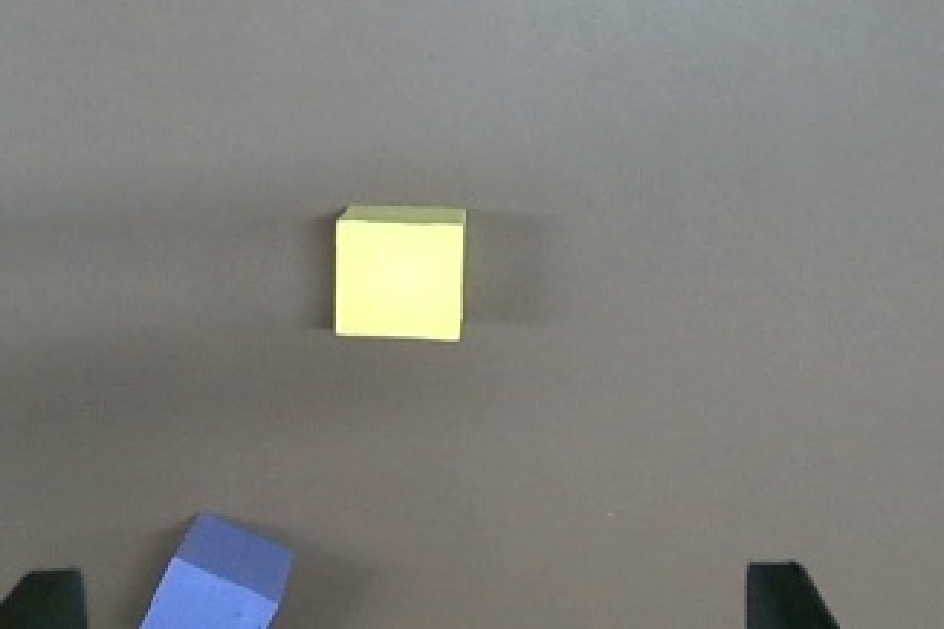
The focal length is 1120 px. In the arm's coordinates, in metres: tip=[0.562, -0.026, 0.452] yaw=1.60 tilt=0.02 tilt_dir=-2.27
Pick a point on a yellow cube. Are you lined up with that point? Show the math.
Yellow cube: pixel (401, 253)
Where the gripper would land: (478, 197)
Offset right in the image ≈ -0.038 m
Offset up in the image ≈ -0.020 m
Image right, in the arm's axes = (cos(yaw), sin(yaw)) = (cos(1.60), sin(1.60)) = (-0.029, 1.000)
Image up, in the arm's axes = (-sin(yaw), cos(yaw)) = (-1.000, -0.029)
Move = offset right · image right + offset up · image up = -0.038 · (-0.029, 1.000) + (-0.020) · (-1.000, -0.029) = (0.021, -0.037) m
Goal = tip + move = (0.562, -0.026) + (0.021, -0.037) = (0.583, -0.063) m
Length of the move = √(0.021² + (-0.037)²) = 0.043 m
Lined up (within 0.02 m)? 0.043 ≥ 0.02, so no
